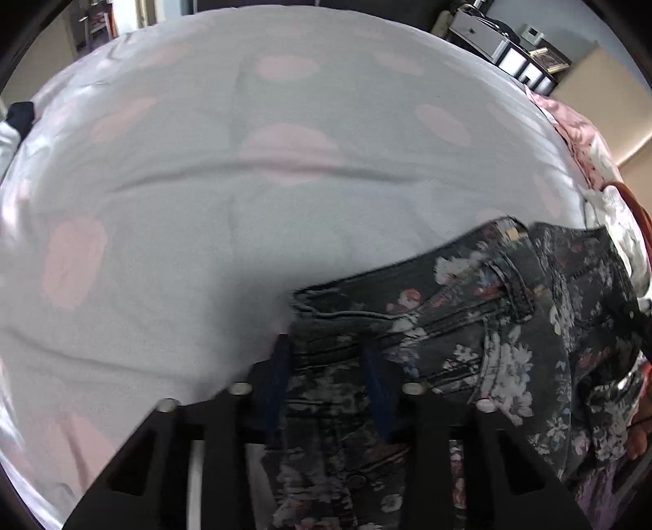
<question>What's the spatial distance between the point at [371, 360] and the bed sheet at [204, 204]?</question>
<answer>11.9 centimetres</answer>
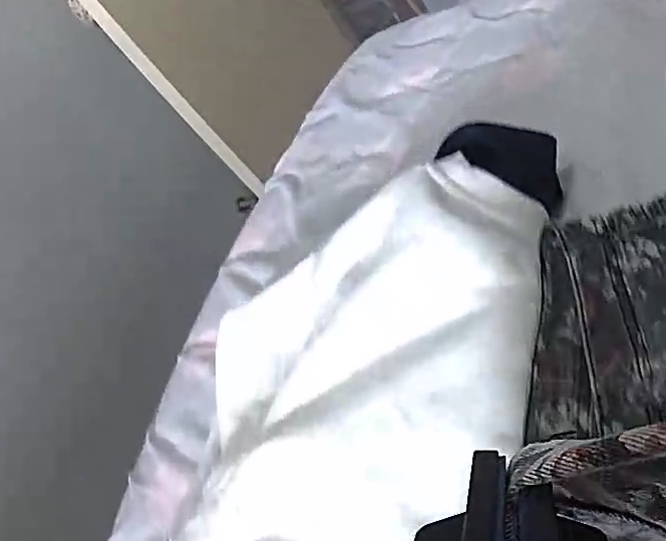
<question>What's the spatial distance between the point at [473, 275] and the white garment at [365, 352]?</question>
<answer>8.3 centimetres</answer>
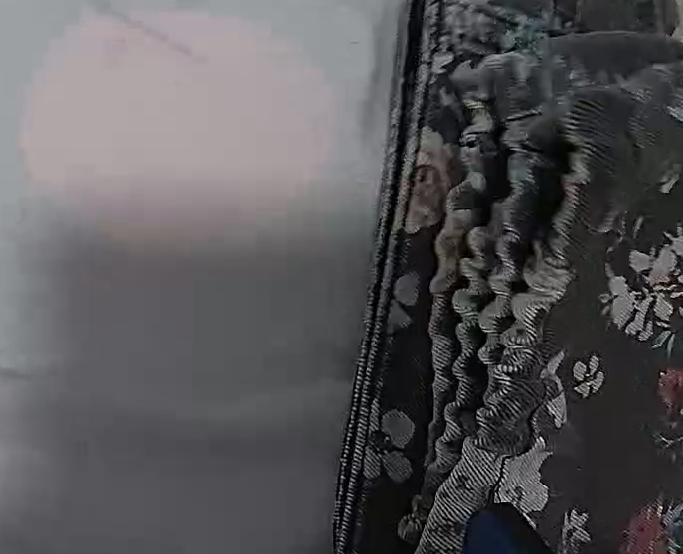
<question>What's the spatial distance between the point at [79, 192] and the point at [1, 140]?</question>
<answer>3.7 centimetres</answer>
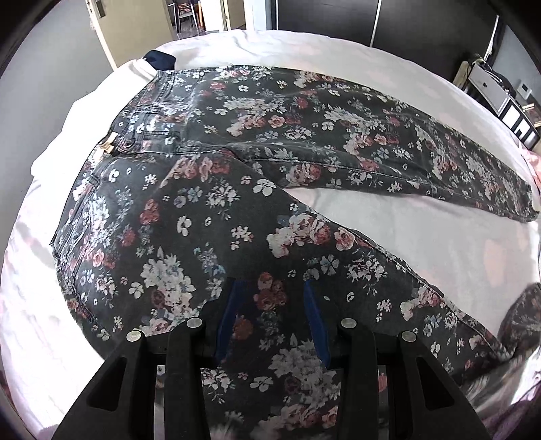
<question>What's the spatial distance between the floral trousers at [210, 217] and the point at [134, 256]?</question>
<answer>8.5 centimetres</answer>
